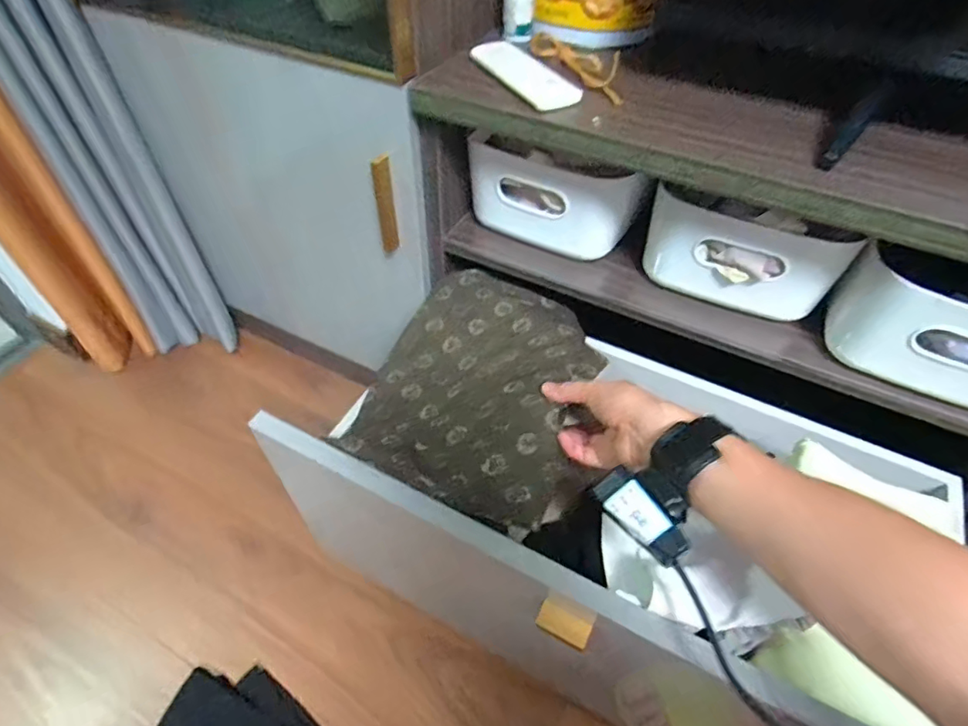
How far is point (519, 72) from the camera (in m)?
0.501
